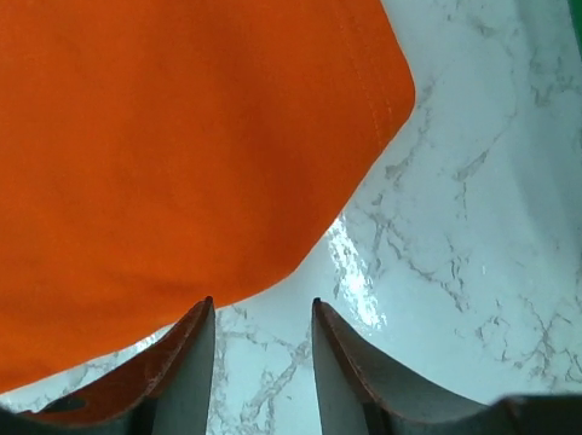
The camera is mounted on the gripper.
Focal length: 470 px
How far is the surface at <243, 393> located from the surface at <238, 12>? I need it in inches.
About 5.9in
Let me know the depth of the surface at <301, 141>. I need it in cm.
About 17.6cm
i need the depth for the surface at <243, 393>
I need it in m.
About 0.196m
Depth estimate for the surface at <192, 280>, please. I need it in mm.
About 184mm
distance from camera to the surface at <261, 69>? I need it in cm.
About 17.3cm
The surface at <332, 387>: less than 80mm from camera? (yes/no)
No
